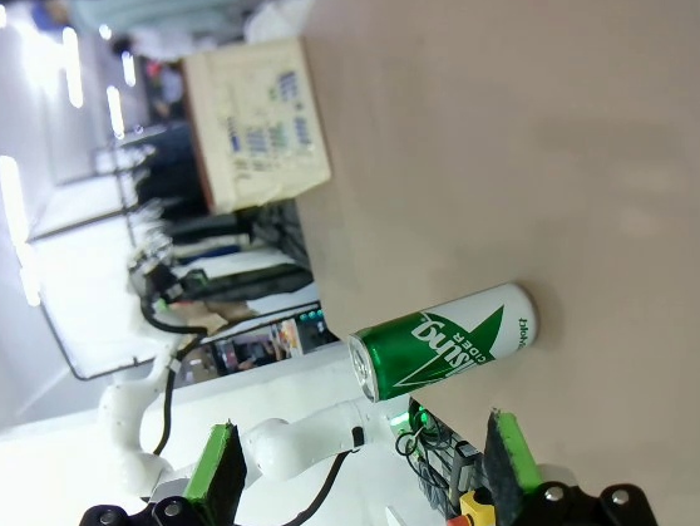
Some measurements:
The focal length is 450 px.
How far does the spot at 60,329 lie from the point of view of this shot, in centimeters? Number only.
205.7
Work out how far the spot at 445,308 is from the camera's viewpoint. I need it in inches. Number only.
12.1
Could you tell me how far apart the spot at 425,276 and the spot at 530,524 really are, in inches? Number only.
16.6
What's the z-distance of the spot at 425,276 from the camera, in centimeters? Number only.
49.9
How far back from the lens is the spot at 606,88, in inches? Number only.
8.1
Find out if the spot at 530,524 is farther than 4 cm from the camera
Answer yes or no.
Yes.
